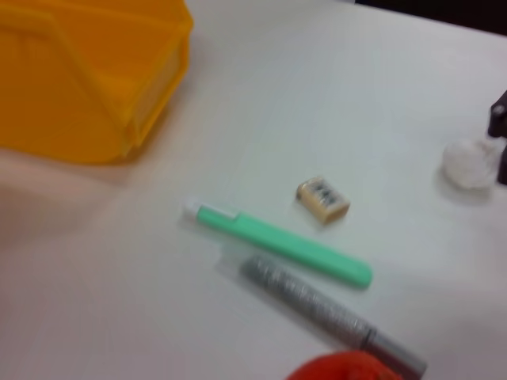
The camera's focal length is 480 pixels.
the eraser located at (323, 198) real width:
2cm
the eraser located at (323, 198) ↔ the paper ball located at (470, 165) distance:
12cm
the eraser located at (323, 198) length:
4cm
